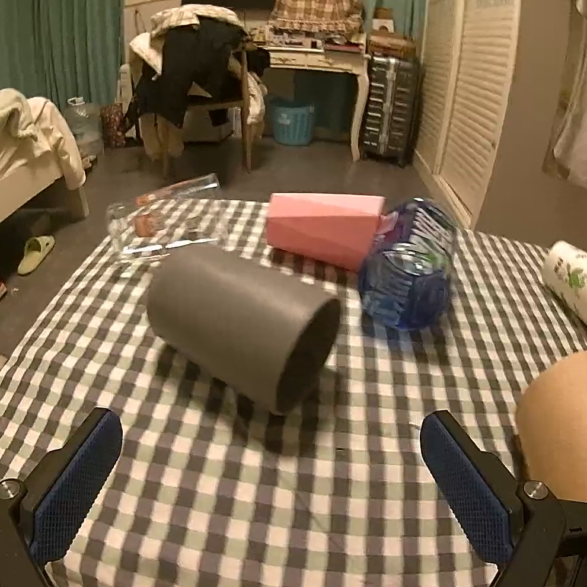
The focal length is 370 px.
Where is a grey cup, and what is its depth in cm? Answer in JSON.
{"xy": [261, 329], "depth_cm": 16.8}
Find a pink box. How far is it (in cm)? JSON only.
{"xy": [328, 227], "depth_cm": 28.5}
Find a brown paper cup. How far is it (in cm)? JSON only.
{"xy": [578, 396], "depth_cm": 13.2}
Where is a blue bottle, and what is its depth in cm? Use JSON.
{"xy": [407, 268], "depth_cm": 22.2}
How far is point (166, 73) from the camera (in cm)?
125.8
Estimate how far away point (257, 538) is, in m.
0.144
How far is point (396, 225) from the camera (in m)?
0.255
